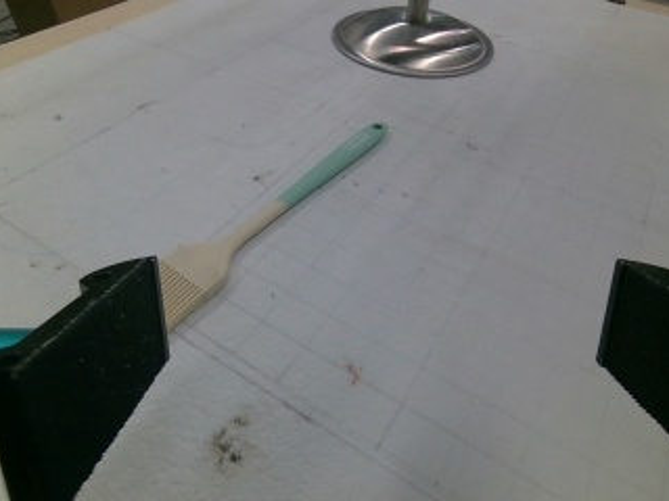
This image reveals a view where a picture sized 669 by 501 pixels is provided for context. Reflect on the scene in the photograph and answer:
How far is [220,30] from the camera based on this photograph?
1.370ft

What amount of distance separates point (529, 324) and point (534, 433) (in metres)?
0.05

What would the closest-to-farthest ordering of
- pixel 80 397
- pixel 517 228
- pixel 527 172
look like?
pixel 80 397 → pixel 517 228 → pixel 527 172

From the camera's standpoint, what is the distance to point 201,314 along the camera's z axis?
208 mm

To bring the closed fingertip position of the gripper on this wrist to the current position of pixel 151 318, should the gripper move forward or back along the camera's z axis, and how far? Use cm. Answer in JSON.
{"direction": "back", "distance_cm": 2.4}

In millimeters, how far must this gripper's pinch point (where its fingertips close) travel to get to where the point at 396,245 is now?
132

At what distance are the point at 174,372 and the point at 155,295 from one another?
0.11 m

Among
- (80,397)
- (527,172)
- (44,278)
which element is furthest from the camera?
(527,172)

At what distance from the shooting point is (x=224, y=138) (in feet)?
0.99

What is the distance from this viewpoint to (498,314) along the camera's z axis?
21.5cm

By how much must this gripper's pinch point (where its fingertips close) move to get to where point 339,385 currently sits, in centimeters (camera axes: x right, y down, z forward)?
(-0.8, 4.8, 7.5)

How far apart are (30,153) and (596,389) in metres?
0.34

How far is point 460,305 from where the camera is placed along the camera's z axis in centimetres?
21.8

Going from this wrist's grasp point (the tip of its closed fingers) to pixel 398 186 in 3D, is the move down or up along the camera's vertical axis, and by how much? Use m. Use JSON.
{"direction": "up", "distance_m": 0.046}

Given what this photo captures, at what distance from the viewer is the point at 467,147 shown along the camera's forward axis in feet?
1.01

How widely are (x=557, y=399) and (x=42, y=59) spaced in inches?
17.04

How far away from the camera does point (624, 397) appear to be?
189mm

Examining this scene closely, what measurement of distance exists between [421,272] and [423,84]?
0.20 m

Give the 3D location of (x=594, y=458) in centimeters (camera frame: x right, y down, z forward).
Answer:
(10.0, 8.0, 17.2)

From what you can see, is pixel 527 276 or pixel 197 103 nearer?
pixel 527 276

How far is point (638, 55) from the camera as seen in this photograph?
42.4 centimetres

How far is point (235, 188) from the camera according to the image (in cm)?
26.8

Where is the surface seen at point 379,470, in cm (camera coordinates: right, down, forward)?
(1.6, 8.1, 16.6)

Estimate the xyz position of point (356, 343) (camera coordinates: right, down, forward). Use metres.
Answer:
(0.010, 0.041, 0.201)

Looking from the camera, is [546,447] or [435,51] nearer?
[546,447]

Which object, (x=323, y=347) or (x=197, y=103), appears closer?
(x=323, y=347)

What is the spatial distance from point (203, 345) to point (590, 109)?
1.100ft
